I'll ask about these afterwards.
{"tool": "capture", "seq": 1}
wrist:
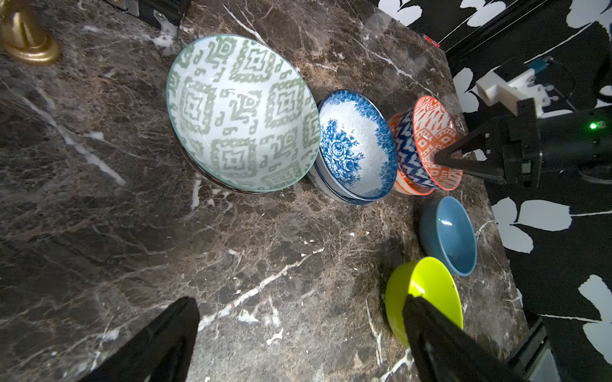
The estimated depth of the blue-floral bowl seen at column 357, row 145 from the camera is 27.6 cm.
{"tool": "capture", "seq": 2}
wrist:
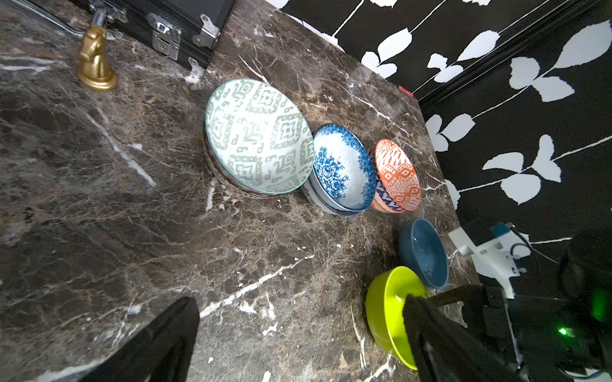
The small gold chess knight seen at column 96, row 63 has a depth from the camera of 18.8 cm.
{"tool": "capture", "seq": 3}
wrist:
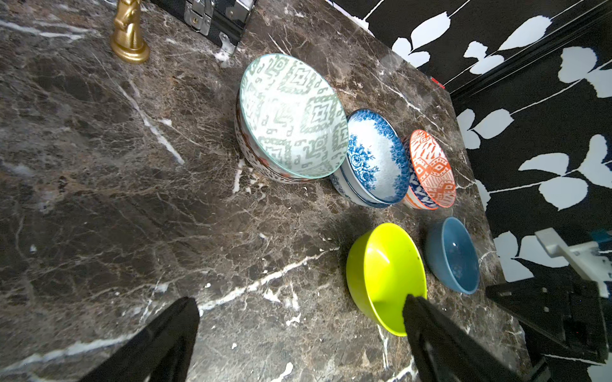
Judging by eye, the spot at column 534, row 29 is 54.7 cm from the camera.
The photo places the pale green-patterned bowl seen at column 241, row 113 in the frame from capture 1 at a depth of 20.3 cm.
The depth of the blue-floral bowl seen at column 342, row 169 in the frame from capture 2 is 33.2 cm.
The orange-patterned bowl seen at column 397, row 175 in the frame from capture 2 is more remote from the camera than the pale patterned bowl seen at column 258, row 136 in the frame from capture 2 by 11.1 cm.
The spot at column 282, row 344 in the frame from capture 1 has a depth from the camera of 20.4 cm.
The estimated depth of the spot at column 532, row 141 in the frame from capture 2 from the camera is 56.9 cm.
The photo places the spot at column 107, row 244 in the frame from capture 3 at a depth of 16.0 cm.
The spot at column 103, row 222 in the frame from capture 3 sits 16.2 cm from the camera.
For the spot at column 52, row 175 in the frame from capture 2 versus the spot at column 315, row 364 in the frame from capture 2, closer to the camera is the spot at column 52, row 175 in the frame from capture 2.
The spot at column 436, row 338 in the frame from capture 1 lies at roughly 7.5 cm from the camera.
